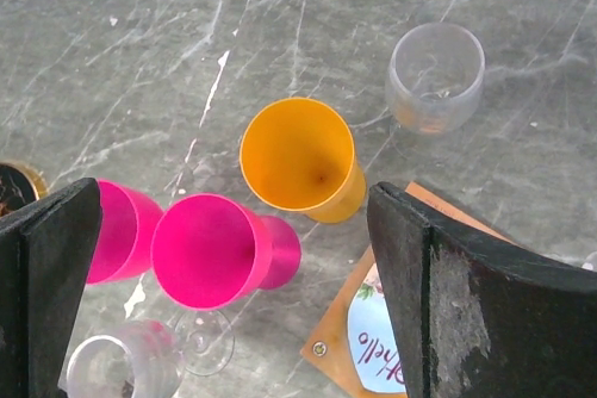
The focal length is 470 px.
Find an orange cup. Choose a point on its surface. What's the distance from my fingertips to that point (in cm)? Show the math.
Where the fingertips would meet: pixel (242, 184), depth ≈ 14.9 cm
Orange cup: pixel (299, 167), depth ≈ 42.3 cm
Forward = object depth - fingertip depth = 42.3 - 14.9 = 27.4 cm
Right of the fingertips ≈ 4.6 cm
Down from the fingertips ≈ 1.6 cm
Straight-line distance = √(forward² + right² + down²) = √(27.4² + 4.6² + 1.6²) = 27.8 cm
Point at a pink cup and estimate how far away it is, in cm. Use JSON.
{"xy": [217, 250], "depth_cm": 41.7}
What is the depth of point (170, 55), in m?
0.589
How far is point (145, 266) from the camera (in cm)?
39.1
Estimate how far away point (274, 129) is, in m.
0.371
